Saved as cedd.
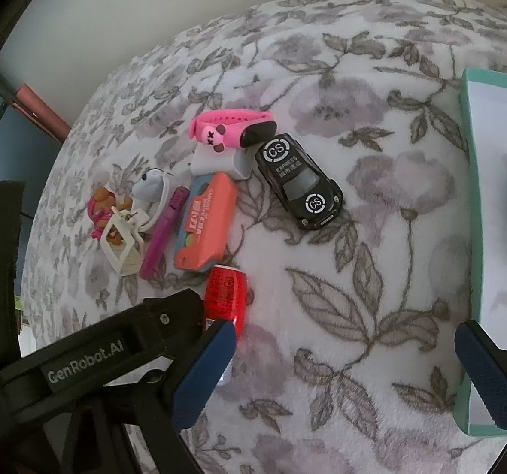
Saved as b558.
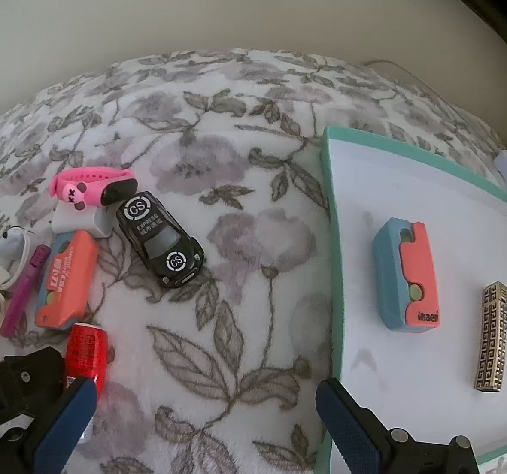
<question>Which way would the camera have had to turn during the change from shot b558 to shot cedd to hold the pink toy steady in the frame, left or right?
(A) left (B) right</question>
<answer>B</answer>
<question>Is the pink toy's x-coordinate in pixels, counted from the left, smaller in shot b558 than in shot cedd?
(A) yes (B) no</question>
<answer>A</answer>
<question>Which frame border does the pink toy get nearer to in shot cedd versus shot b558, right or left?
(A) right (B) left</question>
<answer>A</answer>
